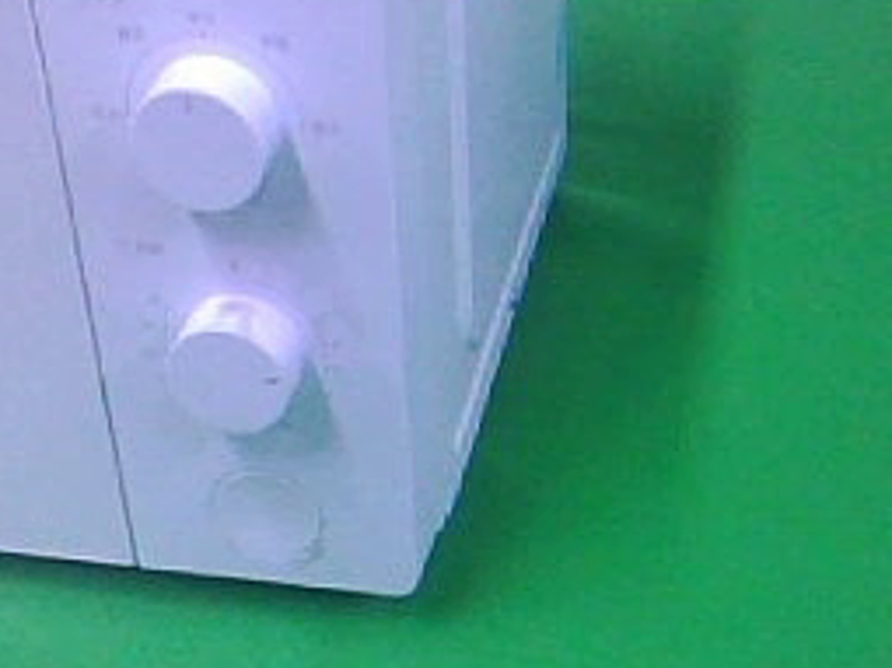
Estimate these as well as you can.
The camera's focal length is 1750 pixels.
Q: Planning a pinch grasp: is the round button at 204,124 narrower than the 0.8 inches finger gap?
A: no
